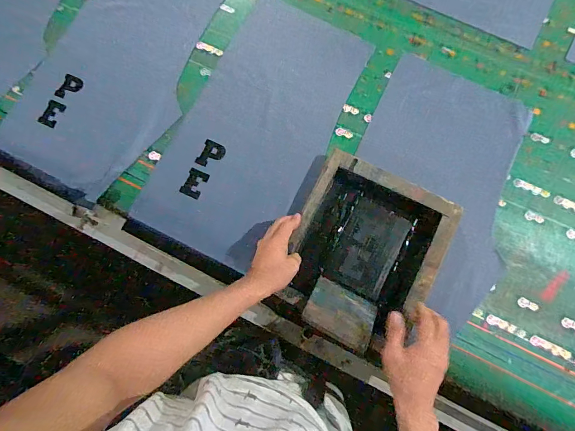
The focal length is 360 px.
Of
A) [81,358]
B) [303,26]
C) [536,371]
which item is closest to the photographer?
[81,358]

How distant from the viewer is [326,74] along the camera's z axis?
716mm

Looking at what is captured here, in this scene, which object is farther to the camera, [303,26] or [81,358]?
[303,26]

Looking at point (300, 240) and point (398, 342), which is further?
point (300, 240)

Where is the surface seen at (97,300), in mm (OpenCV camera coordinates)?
(-298, 134, 562)

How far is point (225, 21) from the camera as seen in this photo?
0.761 metres

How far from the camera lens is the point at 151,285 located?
63.7cm

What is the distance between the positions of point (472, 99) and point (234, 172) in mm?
485

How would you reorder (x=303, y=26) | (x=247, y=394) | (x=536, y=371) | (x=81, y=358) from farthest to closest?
(x=303, y=26) > (x=536, y=371) > (x=247, y=394) > (x=81, y=358)

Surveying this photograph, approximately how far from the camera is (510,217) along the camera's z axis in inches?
25.59

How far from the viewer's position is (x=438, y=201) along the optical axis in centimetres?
60.9

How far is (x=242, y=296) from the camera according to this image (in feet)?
1.719

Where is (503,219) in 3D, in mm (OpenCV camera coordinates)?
(392, 8, 648)

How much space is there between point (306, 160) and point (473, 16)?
47.9 cm

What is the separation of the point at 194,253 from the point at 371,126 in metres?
0.417

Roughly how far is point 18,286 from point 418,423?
0.532m

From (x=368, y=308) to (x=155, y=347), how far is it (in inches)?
13.19

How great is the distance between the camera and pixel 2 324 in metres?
0.441

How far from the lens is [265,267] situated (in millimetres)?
545

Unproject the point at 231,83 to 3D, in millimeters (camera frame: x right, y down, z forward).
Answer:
(-110, -257, 700)

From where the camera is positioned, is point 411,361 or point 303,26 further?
point 303,26

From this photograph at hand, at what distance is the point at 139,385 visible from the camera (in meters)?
0.429

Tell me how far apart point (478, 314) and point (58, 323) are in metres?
0.668
